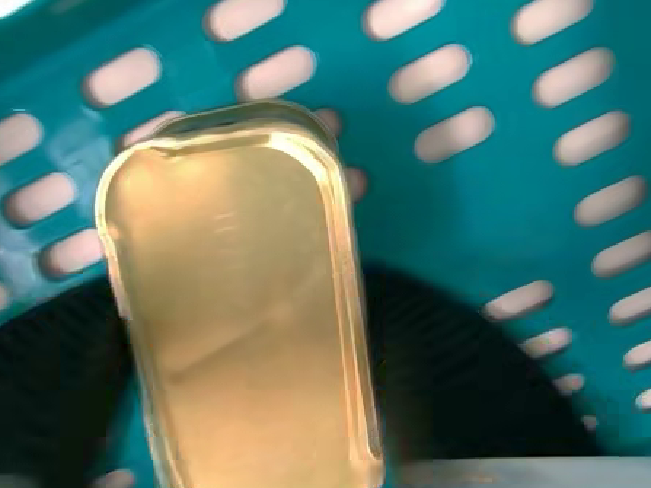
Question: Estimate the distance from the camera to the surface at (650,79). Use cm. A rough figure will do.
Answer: ~16 centimetres

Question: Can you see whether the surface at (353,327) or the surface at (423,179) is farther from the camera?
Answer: the surface at (423,179)

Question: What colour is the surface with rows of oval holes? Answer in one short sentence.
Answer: The surface with oval holes is teal.

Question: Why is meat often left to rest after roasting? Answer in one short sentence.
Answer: Resting helps the meat keep more of its juices when it is cut.

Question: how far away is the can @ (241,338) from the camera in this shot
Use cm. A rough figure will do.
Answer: ~11 centimetres

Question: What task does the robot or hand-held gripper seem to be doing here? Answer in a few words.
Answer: Moving a tin into or out of a basket

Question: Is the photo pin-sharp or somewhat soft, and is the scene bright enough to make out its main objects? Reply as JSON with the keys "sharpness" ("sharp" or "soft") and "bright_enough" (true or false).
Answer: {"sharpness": "soft", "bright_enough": true}

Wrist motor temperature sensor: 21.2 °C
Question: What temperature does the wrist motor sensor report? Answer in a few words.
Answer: 21.2 °C

